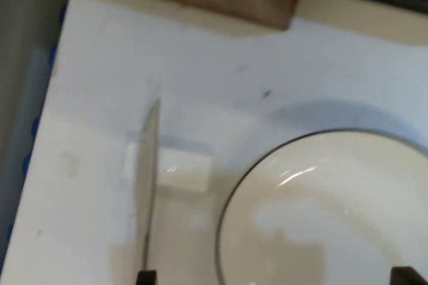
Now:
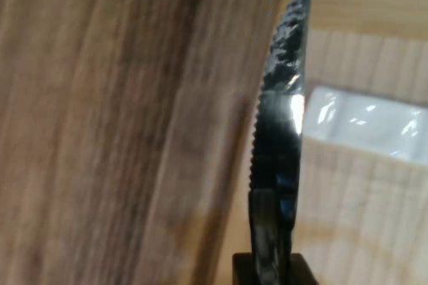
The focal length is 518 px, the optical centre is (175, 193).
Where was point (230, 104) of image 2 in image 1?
out of view
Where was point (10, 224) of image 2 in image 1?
out of view
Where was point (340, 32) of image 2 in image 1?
out of view
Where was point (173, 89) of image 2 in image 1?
out of view
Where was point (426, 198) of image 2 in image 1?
out of view
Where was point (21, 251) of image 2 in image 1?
out of view
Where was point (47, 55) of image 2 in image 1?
out of view
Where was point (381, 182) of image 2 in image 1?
out of view
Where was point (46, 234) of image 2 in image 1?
out of view
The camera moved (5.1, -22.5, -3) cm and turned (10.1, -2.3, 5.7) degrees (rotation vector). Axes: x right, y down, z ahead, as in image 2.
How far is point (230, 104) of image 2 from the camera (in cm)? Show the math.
In image 1: out of view, so can't triangulate
Depth ~ 33.4 cm
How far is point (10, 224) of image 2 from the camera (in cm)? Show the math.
In image 1: out of view, so can't triangulate
Depth ~ 37.9 cm
